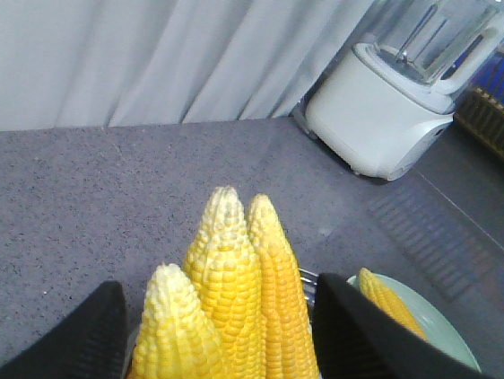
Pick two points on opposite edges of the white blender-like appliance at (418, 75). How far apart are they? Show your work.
Real size ≈ 20.2 cm
Opposite edges: (362, 34), (454, 102)
Size in the image = sqrt((454 - 362)^2 + (102 - 34)^2) = 114 px
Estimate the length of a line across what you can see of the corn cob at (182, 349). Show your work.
Real size ≈ 3.6 cm
Opposite edges: (133, 353), (221, 346)
Size in the image = sqrt((221 - 133)^2 + (353 - 346)^2) = 88 px
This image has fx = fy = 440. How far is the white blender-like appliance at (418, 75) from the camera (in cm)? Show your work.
Depth = focal length * real size / size in the image = 440 * 20.2 / 114 = 78.0 cm
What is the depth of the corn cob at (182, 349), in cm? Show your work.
Depth = focal length * real size / size in the image = 440 * 3.6 / 88 = 18.0 cm
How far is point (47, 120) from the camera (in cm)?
50.3
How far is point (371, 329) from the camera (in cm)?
8.8
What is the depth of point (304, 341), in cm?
26.7
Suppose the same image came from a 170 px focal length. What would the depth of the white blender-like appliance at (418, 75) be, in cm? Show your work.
Depth = focal length * real size / size in the image = 170 * 20.2 / 114 = 30.1 cm
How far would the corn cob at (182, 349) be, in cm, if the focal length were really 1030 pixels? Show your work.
Depth = focal length * real size / size in the image = 1030 * 3.6 / 88 = 42.1 cm
